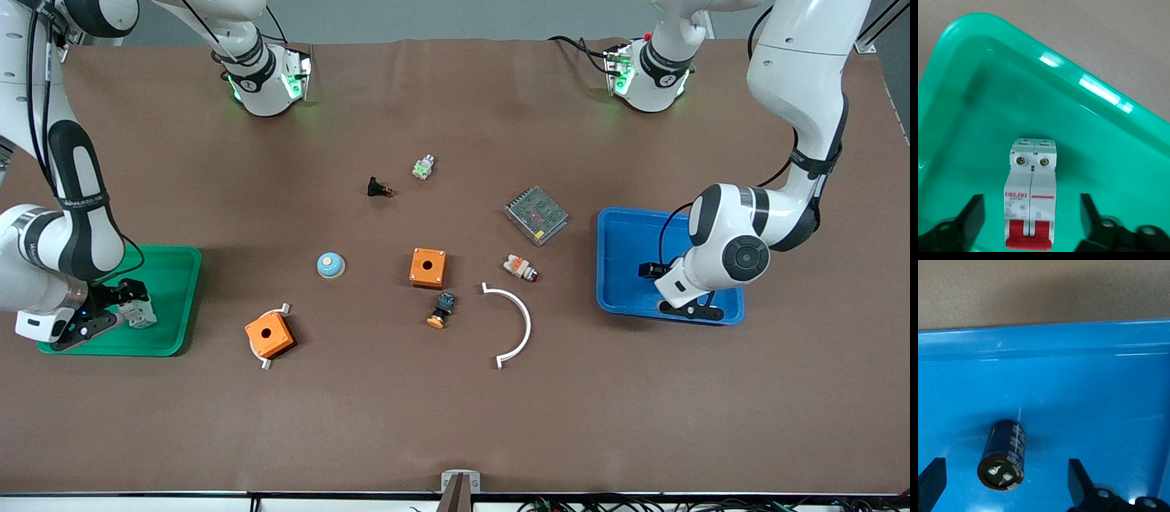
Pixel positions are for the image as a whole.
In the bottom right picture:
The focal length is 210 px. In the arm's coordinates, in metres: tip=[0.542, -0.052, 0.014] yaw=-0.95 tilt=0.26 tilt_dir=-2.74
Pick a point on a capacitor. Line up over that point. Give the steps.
Capacitor: pixel (1003, 455)
Spot straight below the gripper: (1009, 455)
Error right in the image ≈ 0.003 m
Error up in the image ≈ 0.036 m
Image right, in the arm's axes = (cos(yaw), sin(yaw)) = (cos(-0.95), sin(-0.95)) = (0.582, -0.813)
Image up, in the arm's axes = (-sin(yaw), cos(yaw)) = (0.813, 0.582)
Move = error right × image right + error up × image up = 0.003 × (0.582, -0.813) + 0.036 × (0.813, 0.582) = (0.031, 0.019) m
Target = tip + move = (0.542, -0.052) + (0.031, 0.019) = (0.573, -0.033) m
Length of the move = √(0.031² + 0.019²) = 0.036 m
Lined up already (within 0.02 m)? 0.036 ≥ 0.02, so no
